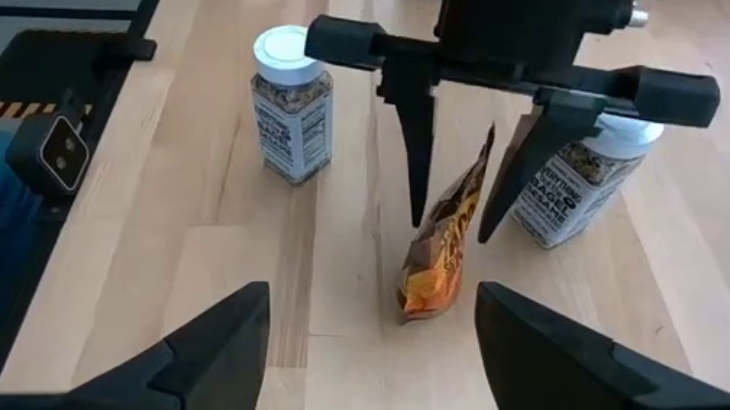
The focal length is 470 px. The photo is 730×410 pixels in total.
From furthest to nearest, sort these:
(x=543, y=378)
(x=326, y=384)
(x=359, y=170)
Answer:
(x=359, y=170) > (x=326, y=384) > (x=543, y=378)

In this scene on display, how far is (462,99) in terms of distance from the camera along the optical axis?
1.408 feet

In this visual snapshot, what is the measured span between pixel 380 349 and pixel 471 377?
57 millimetres

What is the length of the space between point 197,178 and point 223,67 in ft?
0.44

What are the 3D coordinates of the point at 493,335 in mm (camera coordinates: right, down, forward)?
(26, 27, 97)

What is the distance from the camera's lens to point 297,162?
13.25 inches

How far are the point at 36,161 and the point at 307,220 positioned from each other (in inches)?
7.46

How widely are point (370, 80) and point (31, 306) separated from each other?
1.063ft

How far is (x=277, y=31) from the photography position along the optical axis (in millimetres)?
295

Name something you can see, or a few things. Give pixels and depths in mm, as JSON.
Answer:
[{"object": "small brown crinkled packet", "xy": [443, 251], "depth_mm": 247}]

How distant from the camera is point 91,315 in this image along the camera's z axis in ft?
0.94

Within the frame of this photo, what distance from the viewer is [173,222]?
1.091ft

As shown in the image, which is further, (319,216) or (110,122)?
(110,122)

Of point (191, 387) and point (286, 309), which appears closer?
point (191, 387)

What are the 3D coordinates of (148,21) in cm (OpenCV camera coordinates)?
(-22.5, -19.1, 47.1)

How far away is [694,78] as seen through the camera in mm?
210

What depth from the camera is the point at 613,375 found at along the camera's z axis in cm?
6.5

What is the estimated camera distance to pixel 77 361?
26.9 cm
